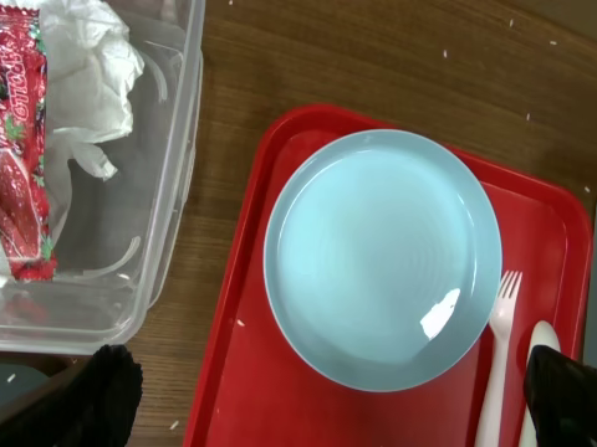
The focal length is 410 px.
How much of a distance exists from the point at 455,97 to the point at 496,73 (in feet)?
0.160

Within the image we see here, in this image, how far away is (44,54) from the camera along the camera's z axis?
209 millimetres

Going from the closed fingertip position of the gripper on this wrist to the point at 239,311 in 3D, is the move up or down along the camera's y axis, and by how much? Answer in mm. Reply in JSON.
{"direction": "down", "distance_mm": 25}

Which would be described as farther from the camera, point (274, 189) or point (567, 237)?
point (567, 237)

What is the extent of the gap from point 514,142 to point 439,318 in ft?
0.551

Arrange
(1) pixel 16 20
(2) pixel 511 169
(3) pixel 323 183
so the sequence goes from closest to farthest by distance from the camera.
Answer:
1. (1) pixel 16 20
2. (3) pixel 323 183
3. (2) pixel 511 169

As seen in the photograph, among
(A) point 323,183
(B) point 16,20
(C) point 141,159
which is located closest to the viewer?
(B) point 16,20

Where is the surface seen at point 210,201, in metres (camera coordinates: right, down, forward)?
(-0.059, -0.015, 0.280)

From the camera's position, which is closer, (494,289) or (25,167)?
(25,167)

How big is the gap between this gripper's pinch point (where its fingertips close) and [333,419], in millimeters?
221

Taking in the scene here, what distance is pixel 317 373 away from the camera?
0.942 ft

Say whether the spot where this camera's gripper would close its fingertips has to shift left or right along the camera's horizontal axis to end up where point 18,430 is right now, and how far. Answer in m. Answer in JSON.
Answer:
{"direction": "left", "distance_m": 0.050}

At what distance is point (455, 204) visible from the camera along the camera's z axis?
307mm

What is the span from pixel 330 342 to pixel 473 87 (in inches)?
9.44

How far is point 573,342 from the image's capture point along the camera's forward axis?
1.058 feet

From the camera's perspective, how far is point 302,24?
0.986 feet

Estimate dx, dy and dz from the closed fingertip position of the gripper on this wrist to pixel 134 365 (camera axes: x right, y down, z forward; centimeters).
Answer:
(-4.6, 0.0, 0.5)

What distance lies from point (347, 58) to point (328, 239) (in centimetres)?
13.9

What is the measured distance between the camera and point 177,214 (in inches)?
10.76

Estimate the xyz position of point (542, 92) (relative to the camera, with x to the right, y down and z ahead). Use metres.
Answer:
(0.221, -0.119, 0.345)

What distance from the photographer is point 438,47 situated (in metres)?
0.324

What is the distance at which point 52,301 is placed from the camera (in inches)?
9.68

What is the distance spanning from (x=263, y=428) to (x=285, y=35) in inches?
11.02

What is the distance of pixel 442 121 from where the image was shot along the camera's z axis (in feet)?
1.055

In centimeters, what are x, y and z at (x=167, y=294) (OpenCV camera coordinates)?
(-8.5, 4.7, 27.1)

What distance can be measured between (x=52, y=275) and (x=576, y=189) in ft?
1.346

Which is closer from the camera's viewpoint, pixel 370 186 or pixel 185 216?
pixel 185 216
